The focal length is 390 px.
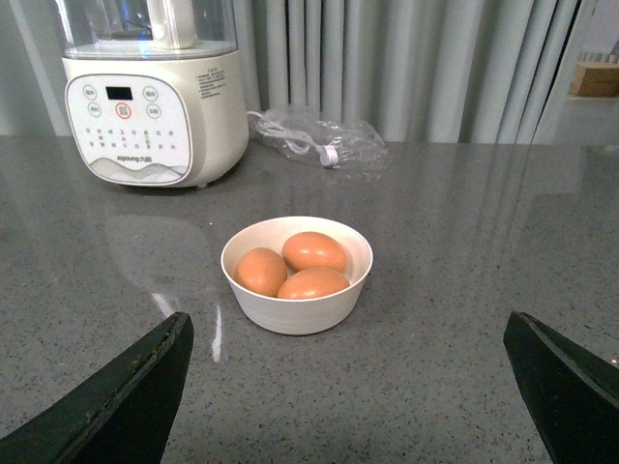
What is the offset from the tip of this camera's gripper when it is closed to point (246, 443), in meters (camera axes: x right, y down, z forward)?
(-0.044, 0.094, 0.115)

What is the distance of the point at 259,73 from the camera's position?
681 millimetres

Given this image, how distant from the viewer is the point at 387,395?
0.793 ft

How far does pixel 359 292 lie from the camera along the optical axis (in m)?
0.290

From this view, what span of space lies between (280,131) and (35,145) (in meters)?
0.472

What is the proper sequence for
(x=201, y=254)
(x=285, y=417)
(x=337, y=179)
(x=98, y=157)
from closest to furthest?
(x=285, y=417) < (x=201, y=254) < (x=98, y=157) < (x=337, y=179)

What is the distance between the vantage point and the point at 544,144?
2.329ft

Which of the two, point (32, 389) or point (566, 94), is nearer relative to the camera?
point (32, 389)

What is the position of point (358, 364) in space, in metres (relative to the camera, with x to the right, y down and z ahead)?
(0.033, 0.088, 0.263)

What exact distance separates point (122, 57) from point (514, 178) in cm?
53.7

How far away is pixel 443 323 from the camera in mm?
299

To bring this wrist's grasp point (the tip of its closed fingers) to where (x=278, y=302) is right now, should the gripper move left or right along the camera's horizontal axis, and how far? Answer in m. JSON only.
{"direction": "left", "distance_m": 0.029}

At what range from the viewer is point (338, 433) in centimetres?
22.0

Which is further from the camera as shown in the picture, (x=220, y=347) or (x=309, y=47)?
(x=309, y=47)

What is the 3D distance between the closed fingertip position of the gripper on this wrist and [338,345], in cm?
18.8

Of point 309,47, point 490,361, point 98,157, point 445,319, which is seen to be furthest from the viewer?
point 309,47

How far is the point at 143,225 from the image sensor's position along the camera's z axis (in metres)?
0.441

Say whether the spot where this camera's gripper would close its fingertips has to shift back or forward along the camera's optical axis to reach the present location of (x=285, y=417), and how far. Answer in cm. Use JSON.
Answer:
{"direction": "forward", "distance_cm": 12.9}

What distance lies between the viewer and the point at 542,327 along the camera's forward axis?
0.298 ft

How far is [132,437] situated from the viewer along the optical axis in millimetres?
73

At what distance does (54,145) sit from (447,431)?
2.644 ft

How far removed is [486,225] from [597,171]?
0.297 meters

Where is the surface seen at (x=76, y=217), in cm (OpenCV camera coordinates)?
(-28.0, -2.3, 45.9)

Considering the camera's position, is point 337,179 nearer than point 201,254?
No

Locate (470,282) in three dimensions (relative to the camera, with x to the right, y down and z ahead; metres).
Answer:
(0.144, 0.041, 0.344)

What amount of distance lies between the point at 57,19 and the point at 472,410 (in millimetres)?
559

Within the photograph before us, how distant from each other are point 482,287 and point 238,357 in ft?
0.712
